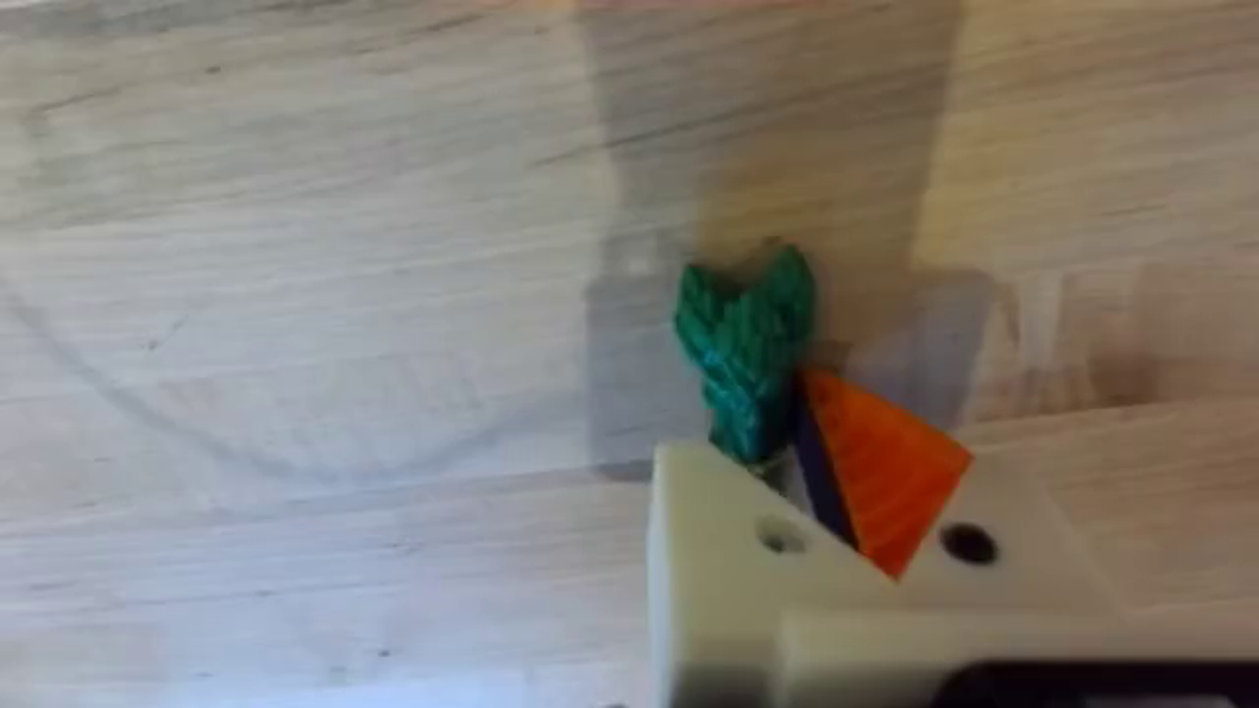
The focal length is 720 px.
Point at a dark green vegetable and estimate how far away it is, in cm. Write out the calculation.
Location: (748, 347)
Endpoints: (741, 290), (774, 454)
Size in pixels = √((774 − 741)² + (454 − 290)²) = 167 px
Real size ≈ 4.5 cm
Distance = focal length × real size ÷ size in pixels = 720 × 4.5 ÷ 167 = 19.4 cm
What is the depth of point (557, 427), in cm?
20.6
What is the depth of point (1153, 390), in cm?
20.3
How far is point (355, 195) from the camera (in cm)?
16.9
